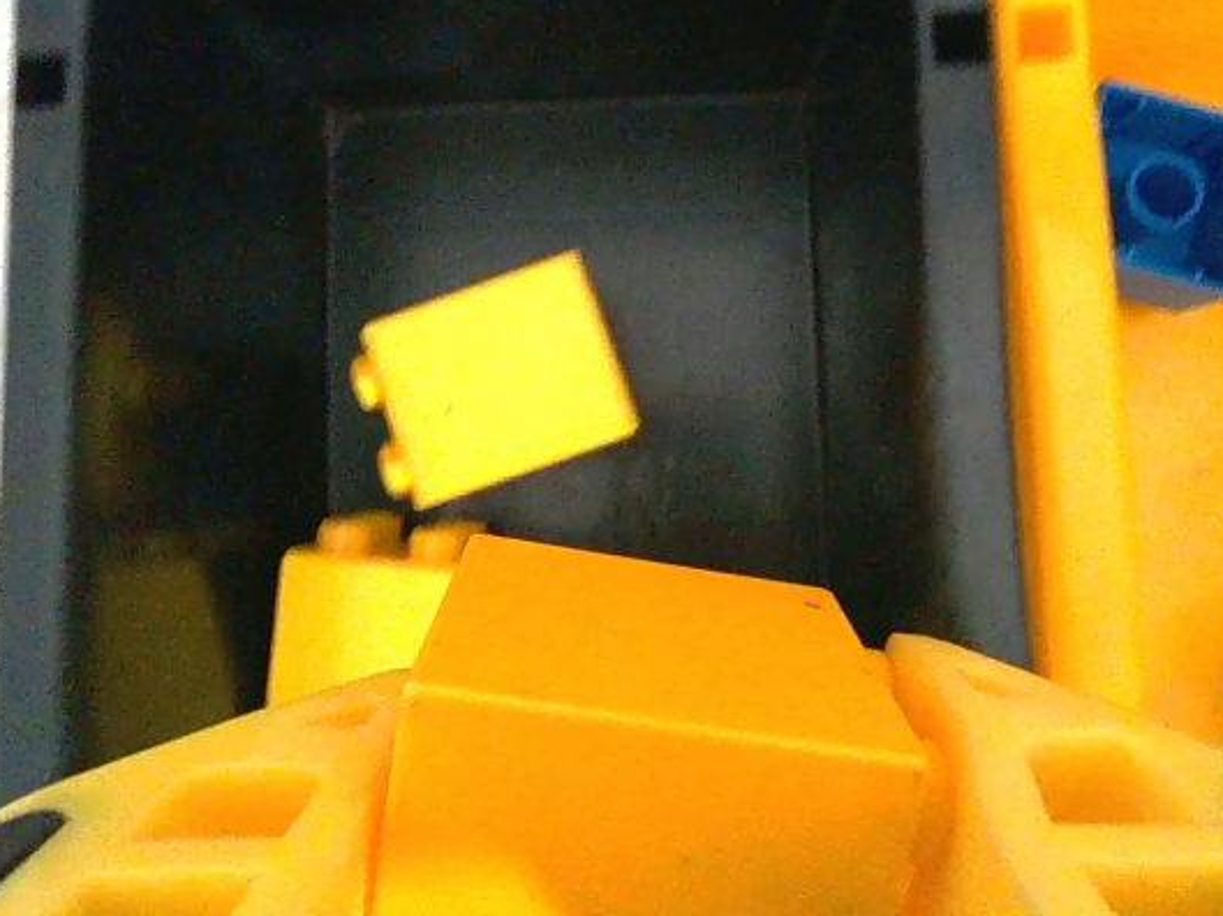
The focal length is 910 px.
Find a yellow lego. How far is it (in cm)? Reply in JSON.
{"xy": [636, 644], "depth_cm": 7.2}
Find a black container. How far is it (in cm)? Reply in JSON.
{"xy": [49, 382], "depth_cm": 10.8}
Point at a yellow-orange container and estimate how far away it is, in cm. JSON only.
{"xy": [1048, 382], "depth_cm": 10.1}
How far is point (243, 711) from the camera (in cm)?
14.6
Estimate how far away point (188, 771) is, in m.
0.066
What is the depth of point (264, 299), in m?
0.158
